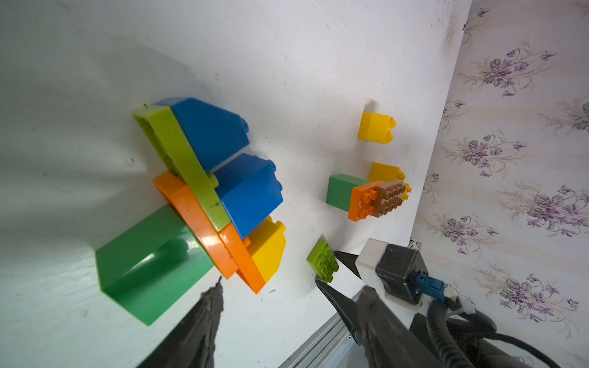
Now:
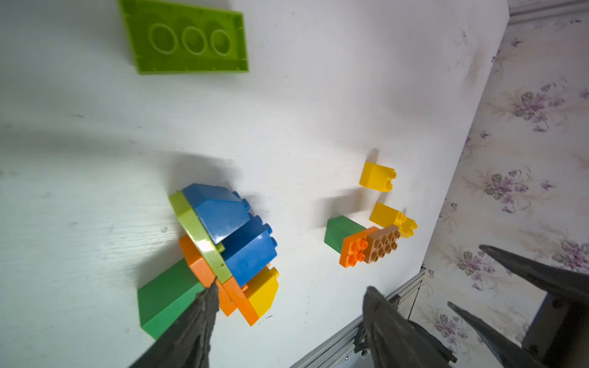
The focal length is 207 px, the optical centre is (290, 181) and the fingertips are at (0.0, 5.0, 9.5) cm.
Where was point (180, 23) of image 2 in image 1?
out of view
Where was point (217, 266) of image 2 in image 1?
[210, 206]
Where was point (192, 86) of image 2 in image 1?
out of view
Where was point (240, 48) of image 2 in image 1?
out of view
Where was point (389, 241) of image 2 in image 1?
[395, 194]
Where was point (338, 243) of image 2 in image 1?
[344, 200]
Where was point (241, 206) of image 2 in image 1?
[238, 123]
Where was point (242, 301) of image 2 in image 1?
[245, 259]
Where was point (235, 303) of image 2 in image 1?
[236, 261]
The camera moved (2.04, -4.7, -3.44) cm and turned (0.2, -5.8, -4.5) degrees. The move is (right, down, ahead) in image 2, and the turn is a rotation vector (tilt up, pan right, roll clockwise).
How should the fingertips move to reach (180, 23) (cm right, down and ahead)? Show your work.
In image 1: out of view, so can't triangulate
Estimated depth ~ 11.6 cm
Right of the camera ~ -6.2 cm
Down from the camera ~ -8.3 cm
Offset = (right, down, depth) - fingertips = (-6.2, -8.3, 11.6) - (0.0, 5.0, 9.5) = (-6.2, -13.3, 2.1) cm
If I closed now, would that point be between the fingertips? no
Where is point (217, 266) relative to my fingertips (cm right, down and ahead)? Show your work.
In image 1: (210, 206)
Lens distortion: small
Corrected for the turn = (210, 206) rotated by (-0.2, 5.8, 4.5) degrees = (232, 201)
Disparity in y = 201 - 266 = -65 px
Pixels from centre = 201 - 181 = 20 px
Depth = (focal length * move down - pixels from centre * move ahead) / disparity = (207 * (-4.7) - 20 * (-3.44)) / (-65) = (-972.9 - (-68.8)) / (-65) = -904.1 / (-65) = 13.9 cm
Right of the camera ~ -5.0 cm
Down from the camera ~ 5.4 cm
Offset = (right, down, depth) - fingertips = (-5.0, 5.4, 13.9) - (0.0, 5.0, 9.5) = (-5.0, 0.4, 4.4) cm
If I closed now, would that point be between the fingertips? no
